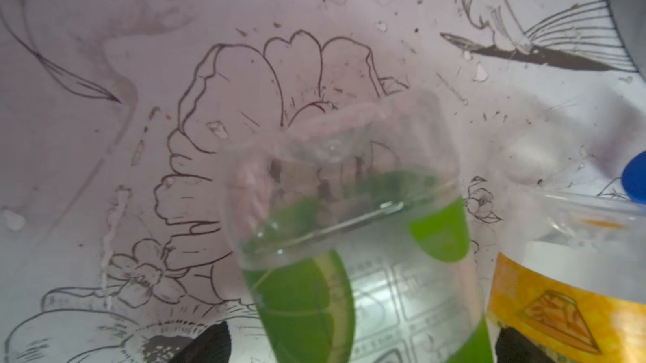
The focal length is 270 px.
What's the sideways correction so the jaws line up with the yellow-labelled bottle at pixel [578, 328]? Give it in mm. Right 72mm
